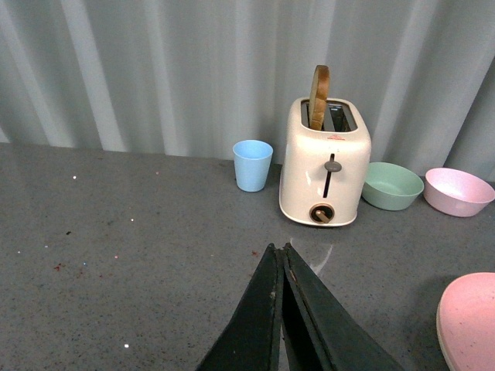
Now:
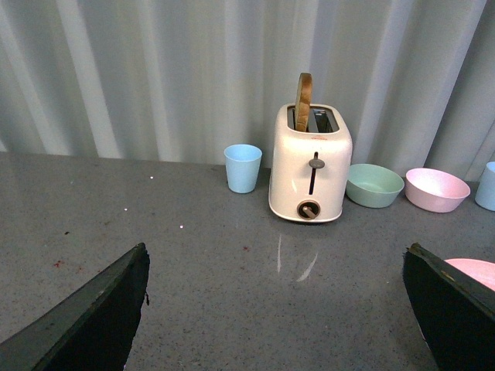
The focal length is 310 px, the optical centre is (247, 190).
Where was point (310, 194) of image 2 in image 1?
[324, 197]
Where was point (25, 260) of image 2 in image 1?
[25, 262]
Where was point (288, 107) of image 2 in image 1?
[302, 101]
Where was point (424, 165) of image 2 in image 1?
[444, 163]
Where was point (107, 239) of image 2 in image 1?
[110, 241]
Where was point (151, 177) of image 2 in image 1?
[157, 172]
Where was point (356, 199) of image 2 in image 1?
[372, 201]
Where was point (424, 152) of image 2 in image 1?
[445, 151]
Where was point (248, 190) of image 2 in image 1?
[258, 189]
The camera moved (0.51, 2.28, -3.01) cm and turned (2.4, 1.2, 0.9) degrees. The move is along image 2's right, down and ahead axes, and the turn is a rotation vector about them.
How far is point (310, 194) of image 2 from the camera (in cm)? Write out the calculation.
Same point in image 1: (324, 197)
Lens distortion: small
With the camera's turn undone = (324, 197) rotated by (-2.4, -1.2, -0.9) degrees = (317, 209)
Shift in y = 209 − 194 = 15 px
Pixels from centre = 209 − 190 = 19 px
Depth = (focal length × move down − pixels from centre × move ahead) ÷ shift = (310 × 2.28 − 19 × (-3.01)) ÷ 15 = (706.8 − (-57.19)) ÷ 15 = 763.99 ÷ 15 = 50.9 cm
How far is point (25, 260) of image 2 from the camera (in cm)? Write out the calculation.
Same point in image 1: (25, 262)
Lens distortion: small
With the camera's turn undone = (25, 262) rotated by (-2.4, -1.2, -0.9) degrees = (14, 281)
Shift in y = 281 − 260 = 21 px
Pixels from centre = 281 − 190 = 91 px
Depth = (focal length × move down − pixels from centre × move ahead) ÷ shift = (310 × 2.28 − 91 × (-3.01)) ÷ 21 = (706.8 − (-273.91)) ÷ 21 = 980.71 ÷ 21 = 46.7 cm
